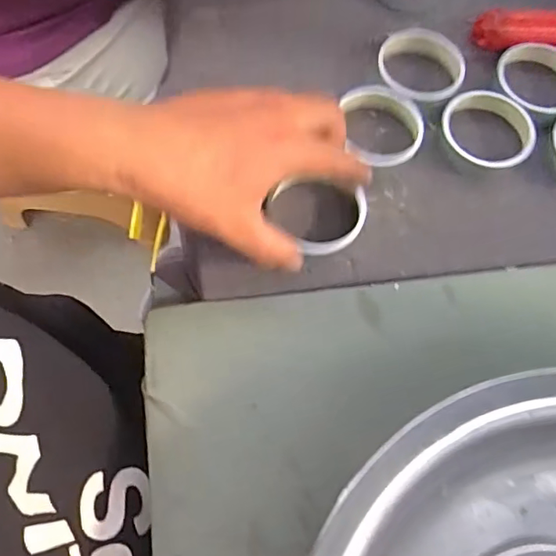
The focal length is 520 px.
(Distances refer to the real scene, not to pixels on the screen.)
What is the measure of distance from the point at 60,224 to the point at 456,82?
91.6 centimetres

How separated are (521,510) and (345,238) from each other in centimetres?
18.9

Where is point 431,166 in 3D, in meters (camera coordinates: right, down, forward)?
(0.110, -0.080, 0.372)

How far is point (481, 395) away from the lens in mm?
263

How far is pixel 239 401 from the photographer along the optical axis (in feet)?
1.07

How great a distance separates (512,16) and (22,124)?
34.9cm

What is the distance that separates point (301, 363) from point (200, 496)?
0.325ft

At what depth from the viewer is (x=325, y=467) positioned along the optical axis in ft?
1.00

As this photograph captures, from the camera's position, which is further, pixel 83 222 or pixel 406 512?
pixel 83 222

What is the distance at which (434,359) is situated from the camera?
1.104 ft

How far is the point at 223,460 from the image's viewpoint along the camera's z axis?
0.31 m

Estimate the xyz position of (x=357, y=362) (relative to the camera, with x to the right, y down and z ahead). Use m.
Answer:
(0.051, 0.054, 0.330)

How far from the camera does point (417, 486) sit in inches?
10.30

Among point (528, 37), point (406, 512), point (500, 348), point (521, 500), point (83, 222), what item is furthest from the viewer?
point (83, 222)

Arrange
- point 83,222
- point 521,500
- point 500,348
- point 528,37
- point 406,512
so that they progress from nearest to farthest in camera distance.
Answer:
1. point 406,512
2. point 521,500
3. point 500,348
4. point 528,37
5. point 83,222

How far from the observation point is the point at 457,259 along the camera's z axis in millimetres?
356

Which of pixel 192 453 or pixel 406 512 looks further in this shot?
pixel 192 453

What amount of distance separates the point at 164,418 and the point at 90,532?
0.07 meters

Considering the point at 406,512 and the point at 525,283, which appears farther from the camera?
the point at 525,283

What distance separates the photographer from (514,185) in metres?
0.37

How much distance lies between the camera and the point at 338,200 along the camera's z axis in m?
0.37

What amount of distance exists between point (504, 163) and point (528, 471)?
0.20 metres

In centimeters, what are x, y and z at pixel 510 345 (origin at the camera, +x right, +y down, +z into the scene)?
(15.1, 4.4, 33.7)
